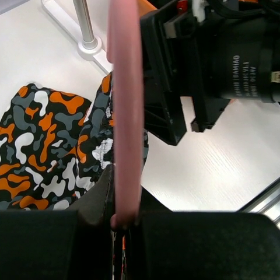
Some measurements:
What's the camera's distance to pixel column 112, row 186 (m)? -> 0.104 meters
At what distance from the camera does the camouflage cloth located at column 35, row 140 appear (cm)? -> 45.1 centimeters
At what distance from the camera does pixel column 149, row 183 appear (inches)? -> 18.0 inches
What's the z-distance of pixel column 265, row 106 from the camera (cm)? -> 53.0 centimeters
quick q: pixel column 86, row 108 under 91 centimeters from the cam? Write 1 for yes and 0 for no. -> 1
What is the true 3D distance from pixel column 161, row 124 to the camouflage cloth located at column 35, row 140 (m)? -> 0.341 meters
